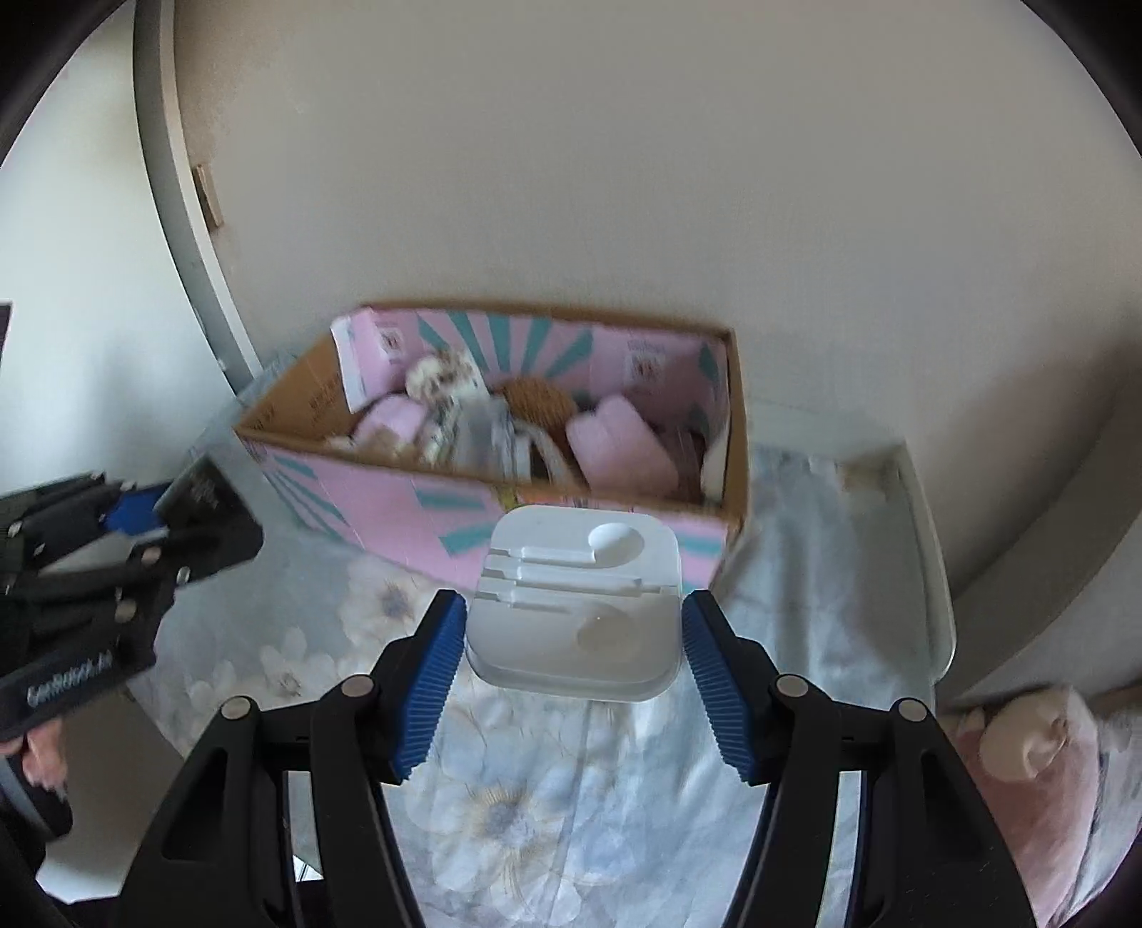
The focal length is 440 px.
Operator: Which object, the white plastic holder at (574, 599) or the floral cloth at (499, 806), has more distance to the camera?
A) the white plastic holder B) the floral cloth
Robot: B
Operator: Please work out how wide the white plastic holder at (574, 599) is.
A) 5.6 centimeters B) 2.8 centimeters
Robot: A
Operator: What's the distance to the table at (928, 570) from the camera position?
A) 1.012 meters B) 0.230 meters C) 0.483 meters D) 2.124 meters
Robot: B
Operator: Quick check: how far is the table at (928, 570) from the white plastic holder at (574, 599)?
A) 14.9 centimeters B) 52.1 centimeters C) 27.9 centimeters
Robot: C
